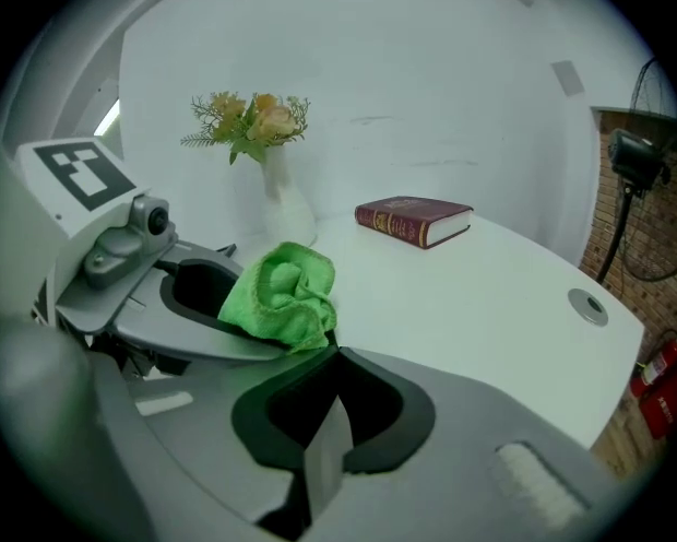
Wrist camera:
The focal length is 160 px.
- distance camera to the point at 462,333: 115 millimeters
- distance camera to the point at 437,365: 100 millimeters
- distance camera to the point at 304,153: 414 millimeters
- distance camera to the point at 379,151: 420 millimeters
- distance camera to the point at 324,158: 426 millimeters
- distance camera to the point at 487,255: 196 millimeters
